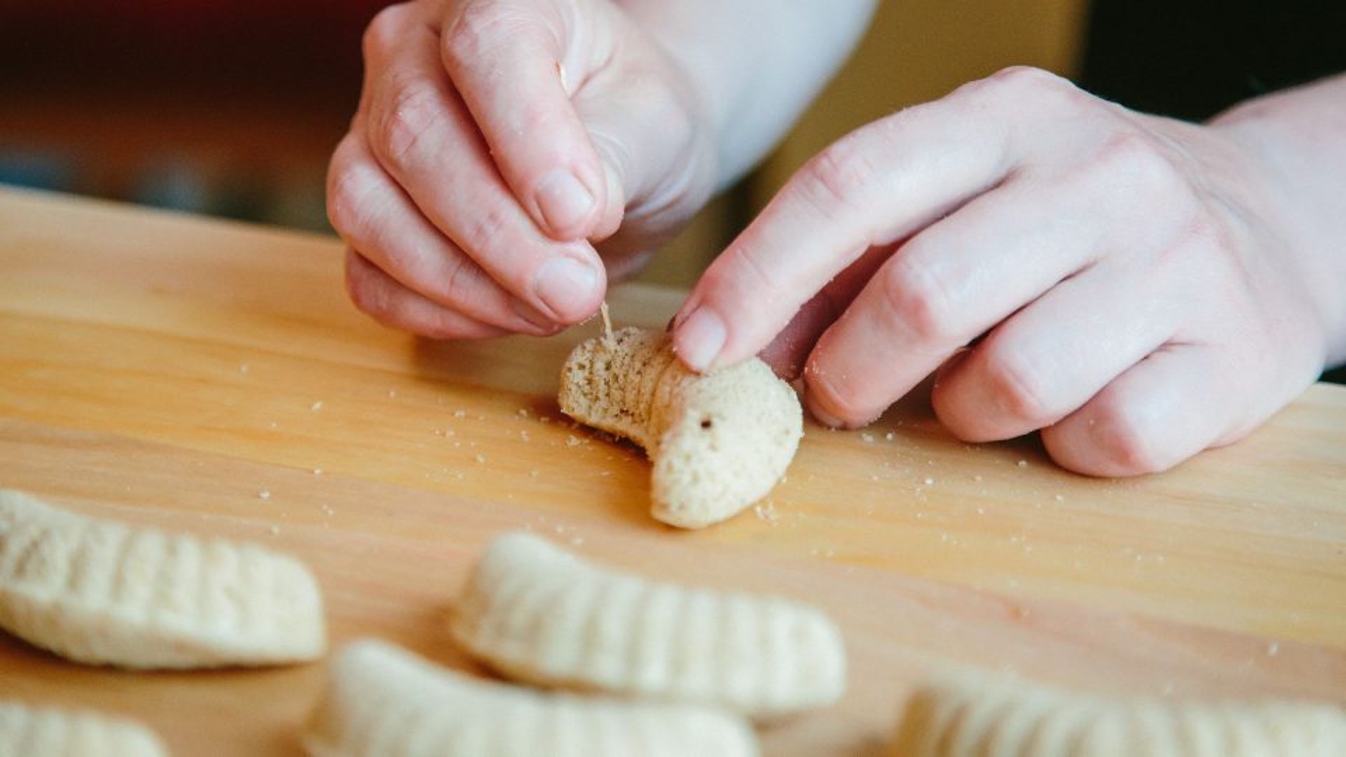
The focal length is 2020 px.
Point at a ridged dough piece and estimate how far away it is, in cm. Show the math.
Pixel: (645, 634)
Edge pixels: (460, 597), (844, 673)
Apparent span = sqrt((844 - 460)^2 + (673 - 597)^2) = 391 px
True span ≈ 6.0 cm
Depth = focal length * true span / apparent span = 2020 * 6.0 / 391 = 31.0 cm
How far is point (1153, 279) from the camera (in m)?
0.392
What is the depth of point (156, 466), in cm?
38.8
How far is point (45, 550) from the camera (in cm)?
32.7
